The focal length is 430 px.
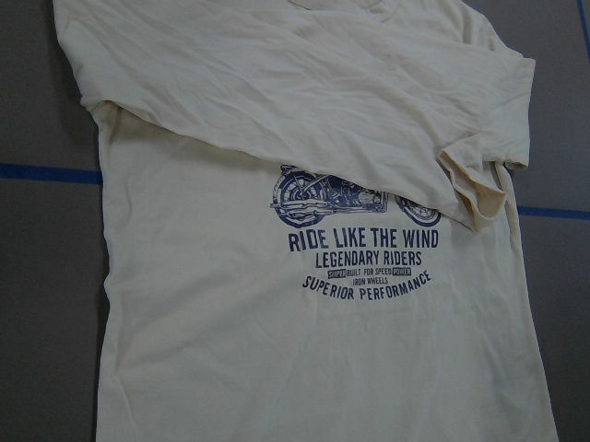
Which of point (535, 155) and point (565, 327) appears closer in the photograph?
point (565, 327)

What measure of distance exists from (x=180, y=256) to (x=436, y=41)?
0.365 m

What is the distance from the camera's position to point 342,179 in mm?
382

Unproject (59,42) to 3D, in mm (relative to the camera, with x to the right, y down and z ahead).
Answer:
(-175, -134, 316)

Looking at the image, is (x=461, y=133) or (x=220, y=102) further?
(x=461, y=133)

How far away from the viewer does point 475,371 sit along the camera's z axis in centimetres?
39.4

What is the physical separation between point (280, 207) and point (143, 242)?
0.111 meters

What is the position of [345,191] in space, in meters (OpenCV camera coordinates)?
(0.045, -0.029, 0.384)

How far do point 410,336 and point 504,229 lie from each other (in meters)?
0.169

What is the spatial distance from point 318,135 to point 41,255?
0.776 feet

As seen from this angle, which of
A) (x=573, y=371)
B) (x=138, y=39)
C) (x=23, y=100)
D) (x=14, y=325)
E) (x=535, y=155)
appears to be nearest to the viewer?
(x=14, y=325)

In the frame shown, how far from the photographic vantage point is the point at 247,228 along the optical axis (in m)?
0.338

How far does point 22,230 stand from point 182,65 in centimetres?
17.3

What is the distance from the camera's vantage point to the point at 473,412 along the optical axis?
0.382 m

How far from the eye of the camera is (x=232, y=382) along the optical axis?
306mm

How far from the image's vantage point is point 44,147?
297mm

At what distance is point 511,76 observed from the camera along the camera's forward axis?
0.502 metres

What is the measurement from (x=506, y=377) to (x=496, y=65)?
1.124ft

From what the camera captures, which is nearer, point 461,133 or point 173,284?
point 173,284

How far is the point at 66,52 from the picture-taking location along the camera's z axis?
317 mm

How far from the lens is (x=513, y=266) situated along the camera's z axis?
0.442m

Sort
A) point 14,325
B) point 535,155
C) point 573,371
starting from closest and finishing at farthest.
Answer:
1. point 14,325
2. point 573,371
3. point 535,155

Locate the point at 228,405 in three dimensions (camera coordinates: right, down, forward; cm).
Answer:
(-4.7, 12.8, 30.2)
